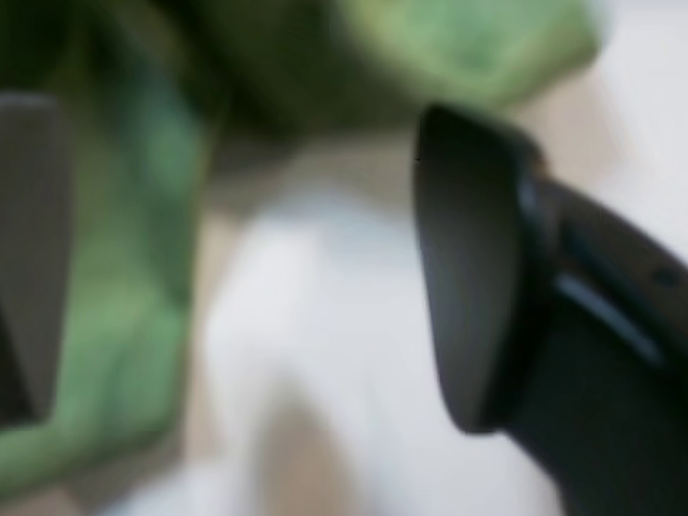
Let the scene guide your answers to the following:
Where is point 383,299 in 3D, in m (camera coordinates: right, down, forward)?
(0.009, 0.010, 0.193)

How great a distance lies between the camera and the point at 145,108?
0.563 feet

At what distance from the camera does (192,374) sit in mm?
180

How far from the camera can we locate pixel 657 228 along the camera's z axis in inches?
8.43

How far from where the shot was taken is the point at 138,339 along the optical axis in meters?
0.171

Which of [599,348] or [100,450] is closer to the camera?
[599,348]

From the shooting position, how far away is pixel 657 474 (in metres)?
0.074

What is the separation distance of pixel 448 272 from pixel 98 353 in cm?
9.7

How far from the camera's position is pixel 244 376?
0.183 metres

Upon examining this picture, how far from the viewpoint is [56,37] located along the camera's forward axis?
0.169m

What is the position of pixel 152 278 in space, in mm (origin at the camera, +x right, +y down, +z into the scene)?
(-44, 5, 175)

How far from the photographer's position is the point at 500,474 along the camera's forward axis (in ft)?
0.656

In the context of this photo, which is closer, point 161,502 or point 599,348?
point 599,348

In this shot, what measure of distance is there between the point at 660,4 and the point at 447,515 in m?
0.144

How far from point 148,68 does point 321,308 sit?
6.9 centimetres

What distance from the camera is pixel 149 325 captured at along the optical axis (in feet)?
0.566

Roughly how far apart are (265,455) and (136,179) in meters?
0.071

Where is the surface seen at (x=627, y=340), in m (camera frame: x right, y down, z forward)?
(0.025, 0.007, 0.075)
